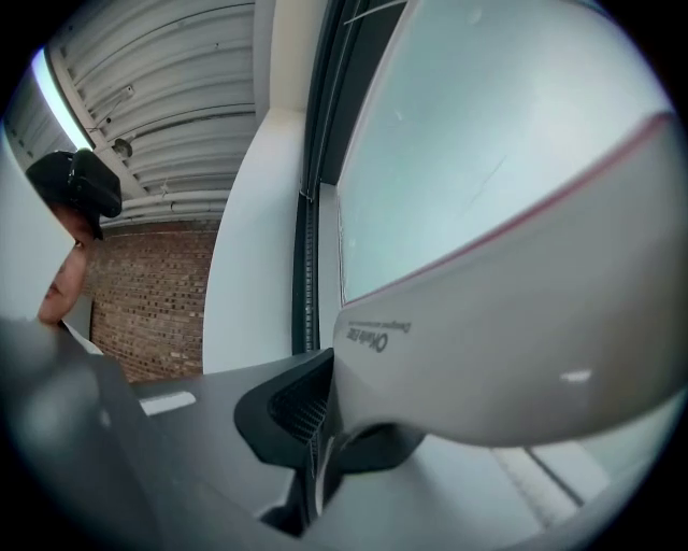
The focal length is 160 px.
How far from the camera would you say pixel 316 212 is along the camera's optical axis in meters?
0.42

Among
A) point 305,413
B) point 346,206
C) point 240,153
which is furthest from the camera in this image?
point 240,153

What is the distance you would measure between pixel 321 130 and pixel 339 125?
55 millimetres

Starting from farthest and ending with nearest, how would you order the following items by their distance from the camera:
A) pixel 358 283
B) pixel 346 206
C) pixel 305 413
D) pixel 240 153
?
pixel 240 153 → pixel 346 206 → pixel 358 283 → pixel 305 413

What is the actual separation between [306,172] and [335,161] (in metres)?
0.08

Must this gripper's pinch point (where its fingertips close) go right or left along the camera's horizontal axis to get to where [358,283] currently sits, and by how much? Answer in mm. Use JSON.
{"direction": "right", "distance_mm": 36}

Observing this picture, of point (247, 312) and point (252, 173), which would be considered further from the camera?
point (252, 173)

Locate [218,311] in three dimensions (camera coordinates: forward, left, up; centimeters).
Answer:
(35.9, 32.9, -10.0)

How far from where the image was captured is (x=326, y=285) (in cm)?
36.3

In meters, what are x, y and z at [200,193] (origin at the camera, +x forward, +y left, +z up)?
(1.069, 1.270, 0.711)

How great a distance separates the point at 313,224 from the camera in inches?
16.13

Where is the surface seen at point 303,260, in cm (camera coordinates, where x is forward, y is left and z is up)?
(40.4, 10.3, 3.2)

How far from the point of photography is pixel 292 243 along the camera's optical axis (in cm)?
46.6

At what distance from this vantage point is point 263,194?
47.9 cm

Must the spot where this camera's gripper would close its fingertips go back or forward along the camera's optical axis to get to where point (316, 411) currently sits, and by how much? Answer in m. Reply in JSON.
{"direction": "back", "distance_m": 0.029}

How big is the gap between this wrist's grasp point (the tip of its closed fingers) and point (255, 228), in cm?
46.5

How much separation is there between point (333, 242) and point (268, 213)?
0.824 feet

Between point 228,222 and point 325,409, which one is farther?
point 228,222

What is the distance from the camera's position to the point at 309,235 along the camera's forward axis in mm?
409

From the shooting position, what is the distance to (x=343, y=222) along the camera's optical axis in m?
0.41

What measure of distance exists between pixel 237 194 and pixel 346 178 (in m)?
0.36

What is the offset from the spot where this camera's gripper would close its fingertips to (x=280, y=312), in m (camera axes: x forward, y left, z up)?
(0.300, 0.162, -0.050)

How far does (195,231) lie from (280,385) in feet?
6.95

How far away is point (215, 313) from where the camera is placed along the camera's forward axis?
35.5 cm

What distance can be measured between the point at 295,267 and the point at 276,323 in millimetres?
155

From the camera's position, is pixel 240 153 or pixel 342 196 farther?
pixel 240 153

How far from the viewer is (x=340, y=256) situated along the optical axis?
39.0cm
